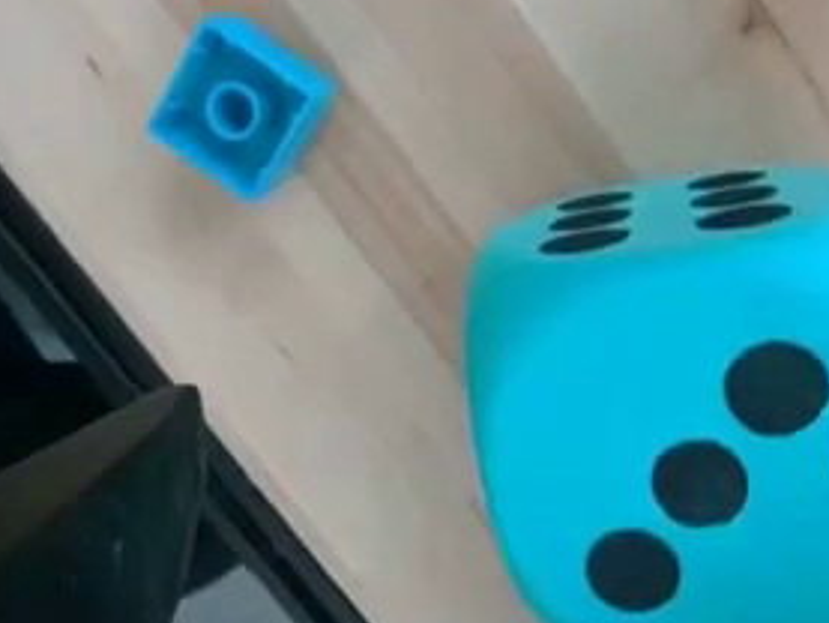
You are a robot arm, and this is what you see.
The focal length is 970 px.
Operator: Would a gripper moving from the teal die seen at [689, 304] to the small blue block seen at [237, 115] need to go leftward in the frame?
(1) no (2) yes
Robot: (2)
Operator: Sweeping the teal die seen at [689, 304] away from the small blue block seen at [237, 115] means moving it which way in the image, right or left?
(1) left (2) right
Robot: (2)
